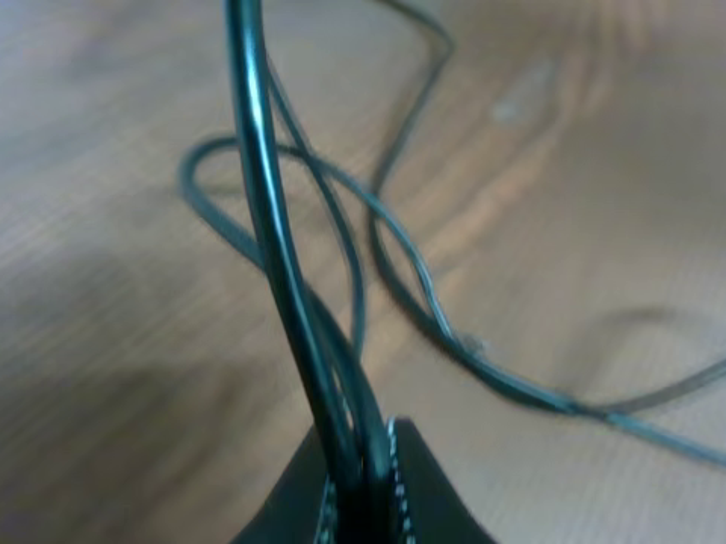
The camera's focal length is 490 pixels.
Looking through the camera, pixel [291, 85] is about 303 millimetres away.
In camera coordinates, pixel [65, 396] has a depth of 185 millimetres.
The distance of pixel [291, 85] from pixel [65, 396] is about 212 millimetres.
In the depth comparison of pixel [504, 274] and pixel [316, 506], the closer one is pixel [316, 506].
